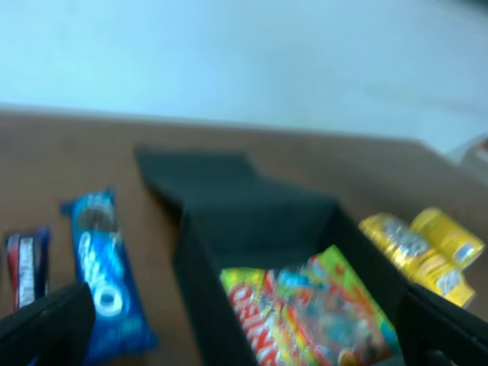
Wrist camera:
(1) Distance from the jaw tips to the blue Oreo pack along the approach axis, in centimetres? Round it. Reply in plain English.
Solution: About 10 centimeters, forward only.
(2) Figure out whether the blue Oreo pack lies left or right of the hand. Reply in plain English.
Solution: I'd say left.
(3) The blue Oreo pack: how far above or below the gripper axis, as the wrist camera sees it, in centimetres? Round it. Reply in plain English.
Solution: Roughly 14 centimeters down.
